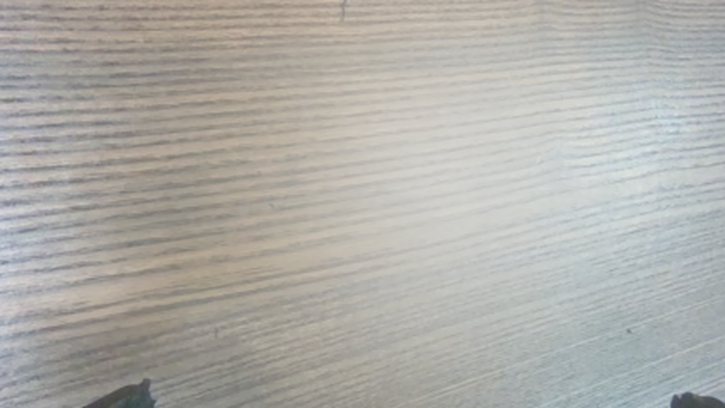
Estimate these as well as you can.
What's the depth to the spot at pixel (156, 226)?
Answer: Roughly 126 mm
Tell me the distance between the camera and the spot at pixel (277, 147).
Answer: Roughly 133 mm
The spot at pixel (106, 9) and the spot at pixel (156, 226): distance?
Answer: Roughly 46 mm
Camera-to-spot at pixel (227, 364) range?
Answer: Roughly 132 mm
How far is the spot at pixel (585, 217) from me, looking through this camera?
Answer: Roughly 160 mm
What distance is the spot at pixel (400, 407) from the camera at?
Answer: Roughly 145 mm
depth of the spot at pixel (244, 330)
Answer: Roughly 132 mm
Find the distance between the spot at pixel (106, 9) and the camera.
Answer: Roughly 123 mm
